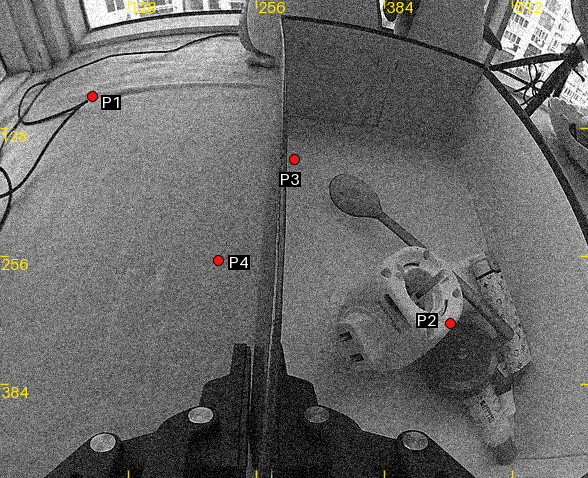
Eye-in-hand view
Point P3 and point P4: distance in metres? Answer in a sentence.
It's about 0.109 meters.
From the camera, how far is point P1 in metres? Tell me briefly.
Roughly 0.295 meters from the viewpoint.
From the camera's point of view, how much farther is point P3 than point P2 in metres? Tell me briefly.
Approximately 0.114 meters.
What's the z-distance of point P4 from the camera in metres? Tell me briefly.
Roughly 0.198 meters from the viewpoint.
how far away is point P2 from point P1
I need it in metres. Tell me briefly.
About 0.411 meters apart.
